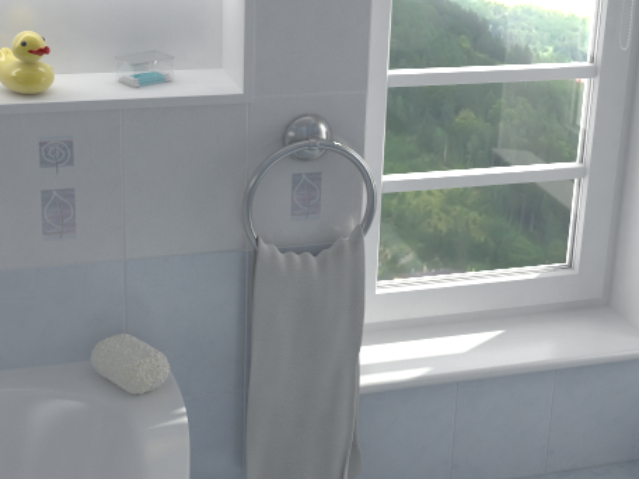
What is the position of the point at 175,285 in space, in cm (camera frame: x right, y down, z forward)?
(-30, 9, 260)

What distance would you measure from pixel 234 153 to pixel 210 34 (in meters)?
0.28

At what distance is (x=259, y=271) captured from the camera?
2.57m

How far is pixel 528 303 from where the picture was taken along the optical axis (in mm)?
3106

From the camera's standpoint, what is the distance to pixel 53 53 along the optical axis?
8.34ft

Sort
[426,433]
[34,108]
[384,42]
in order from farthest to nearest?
[426,433], [384,42], [34,108]

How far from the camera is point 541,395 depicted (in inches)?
118

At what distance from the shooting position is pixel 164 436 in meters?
2.35

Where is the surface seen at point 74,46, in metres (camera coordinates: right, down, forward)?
(-0.50, -0.40, 2.55)

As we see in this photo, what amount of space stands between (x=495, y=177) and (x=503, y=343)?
0.40 m

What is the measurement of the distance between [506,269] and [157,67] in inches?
41.7

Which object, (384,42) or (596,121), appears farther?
(596,121)

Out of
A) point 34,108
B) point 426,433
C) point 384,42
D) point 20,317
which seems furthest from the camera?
point 426,433

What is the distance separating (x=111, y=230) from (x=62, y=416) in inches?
14.8

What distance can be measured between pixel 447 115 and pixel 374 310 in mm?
500

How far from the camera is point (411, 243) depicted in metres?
2.96

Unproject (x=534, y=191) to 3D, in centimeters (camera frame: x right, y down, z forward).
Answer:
(52, -12, 301)

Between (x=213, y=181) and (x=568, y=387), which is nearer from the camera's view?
(x=213, y=181)

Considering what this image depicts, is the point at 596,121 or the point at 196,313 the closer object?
the point at 196,313

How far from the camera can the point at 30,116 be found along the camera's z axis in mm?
2383

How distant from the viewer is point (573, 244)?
310 cm

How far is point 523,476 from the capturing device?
10.1 feet

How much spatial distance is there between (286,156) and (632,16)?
91 cm
